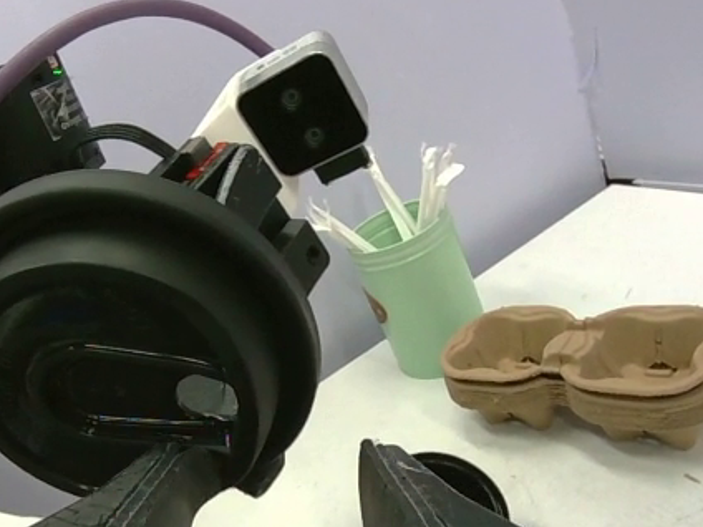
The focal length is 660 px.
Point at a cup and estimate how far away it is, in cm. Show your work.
Pixel: (420, 287)
Endpoints: (372, 307), (470, 274)
Apparent span = √((470 - 372)² + (307 - 274)²) = 103 px
Actual span ≈ 10.2 cm
Depth = focal length · actual span / apparent span = 660 · 10.2 / 103 = 65.4 cm
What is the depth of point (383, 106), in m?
0.747
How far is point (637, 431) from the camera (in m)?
0.483
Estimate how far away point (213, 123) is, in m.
0.254
